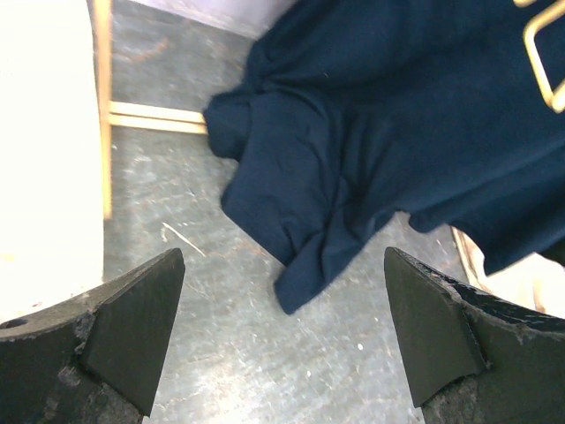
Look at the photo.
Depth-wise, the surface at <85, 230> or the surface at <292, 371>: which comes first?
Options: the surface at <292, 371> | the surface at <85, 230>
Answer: the surface at <85, 230>
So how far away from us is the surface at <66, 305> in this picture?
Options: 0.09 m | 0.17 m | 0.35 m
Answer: 0.09 m
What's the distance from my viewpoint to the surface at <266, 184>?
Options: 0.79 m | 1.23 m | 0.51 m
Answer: 0.51 m
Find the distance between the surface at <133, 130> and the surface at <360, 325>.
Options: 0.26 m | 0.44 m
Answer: 0.44 m
